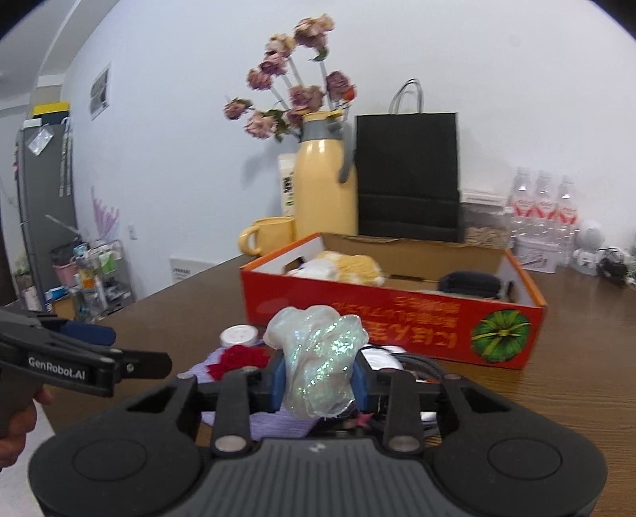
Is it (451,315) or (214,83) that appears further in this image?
(214,83)

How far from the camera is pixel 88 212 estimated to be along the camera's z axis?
1.71 m

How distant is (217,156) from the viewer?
99.1cm

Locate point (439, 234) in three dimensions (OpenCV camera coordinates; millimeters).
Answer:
(273, -119, 624)

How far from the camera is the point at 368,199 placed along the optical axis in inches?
26.96

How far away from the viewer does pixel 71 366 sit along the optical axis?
0.335ft

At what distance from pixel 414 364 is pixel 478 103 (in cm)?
68.9

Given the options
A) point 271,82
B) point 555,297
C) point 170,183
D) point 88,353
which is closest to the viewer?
point 88,353

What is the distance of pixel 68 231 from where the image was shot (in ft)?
6.01

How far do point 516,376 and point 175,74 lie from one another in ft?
4.93

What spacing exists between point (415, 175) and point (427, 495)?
2.201ft

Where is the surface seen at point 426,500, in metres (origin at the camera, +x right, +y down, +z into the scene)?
(0.019, 0.037, 0.039)

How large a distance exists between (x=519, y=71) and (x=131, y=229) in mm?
1871

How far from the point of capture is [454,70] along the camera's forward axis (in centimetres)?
54.8

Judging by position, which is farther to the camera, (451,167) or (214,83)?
(214,83)

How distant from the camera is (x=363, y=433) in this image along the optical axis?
0.18 meters

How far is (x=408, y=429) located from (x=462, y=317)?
0.22 metres

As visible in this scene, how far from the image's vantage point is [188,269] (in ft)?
4.17

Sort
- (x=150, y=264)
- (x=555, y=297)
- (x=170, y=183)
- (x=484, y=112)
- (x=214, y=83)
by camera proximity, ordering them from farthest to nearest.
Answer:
(x=150, y=264)
(x=170, y=183)
(x=214, y=83)
(x=484, y=112)
(x=555, y=297)

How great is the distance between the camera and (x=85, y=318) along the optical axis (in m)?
1.54

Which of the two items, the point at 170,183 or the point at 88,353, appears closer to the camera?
the point at 88,353

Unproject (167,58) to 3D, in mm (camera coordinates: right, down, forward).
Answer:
(-712, -1071, 934)

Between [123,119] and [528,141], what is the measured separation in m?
1.86
